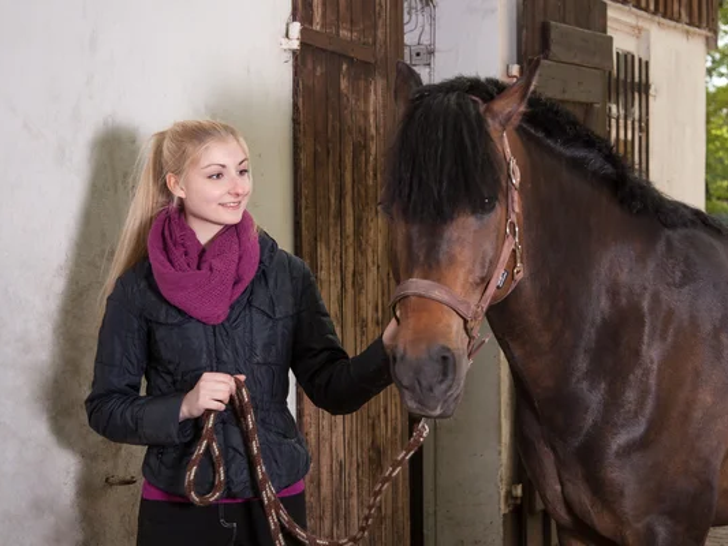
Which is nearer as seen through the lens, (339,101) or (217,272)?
(217,272)

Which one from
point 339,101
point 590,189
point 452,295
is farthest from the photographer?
point 339,101

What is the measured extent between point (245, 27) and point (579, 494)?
200 cm

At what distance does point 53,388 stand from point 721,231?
1909 mm

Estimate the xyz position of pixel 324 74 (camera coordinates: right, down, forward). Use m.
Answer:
(-0.16, -0.78, 4.21)

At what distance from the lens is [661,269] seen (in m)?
2.83

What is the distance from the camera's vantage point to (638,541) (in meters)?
2.70

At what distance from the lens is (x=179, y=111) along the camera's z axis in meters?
3.39

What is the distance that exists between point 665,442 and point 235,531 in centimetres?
112

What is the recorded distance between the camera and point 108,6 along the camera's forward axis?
307cm

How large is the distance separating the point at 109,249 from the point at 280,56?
4.09ft

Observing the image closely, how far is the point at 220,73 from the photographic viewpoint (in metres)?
3.61

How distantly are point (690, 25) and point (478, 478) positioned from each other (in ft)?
14.0

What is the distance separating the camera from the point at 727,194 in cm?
1964

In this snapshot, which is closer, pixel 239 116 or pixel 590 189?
pixel 590 189

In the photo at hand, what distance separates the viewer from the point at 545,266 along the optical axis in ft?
8.71

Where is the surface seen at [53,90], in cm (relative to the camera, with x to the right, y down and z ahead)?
(-83, -49, 288)

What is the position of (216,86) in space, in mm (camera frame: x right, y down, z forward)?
(-496, -627, 3590)

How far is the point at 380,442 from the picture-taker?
15.3 ft

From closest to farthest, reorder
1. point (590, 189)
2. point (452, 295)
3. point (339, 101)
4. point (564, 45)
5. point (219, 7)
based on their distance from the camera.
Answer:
point (452, 295) → point (590, 189) → point (219, 7) → point (339, 101) → point (564, 45)

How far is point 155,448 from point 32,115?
979 millimetres

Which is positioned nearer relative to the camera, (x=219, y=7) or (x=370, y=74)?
(x=219, y=7)

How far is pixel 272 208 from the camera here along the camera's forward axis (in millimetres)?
3914
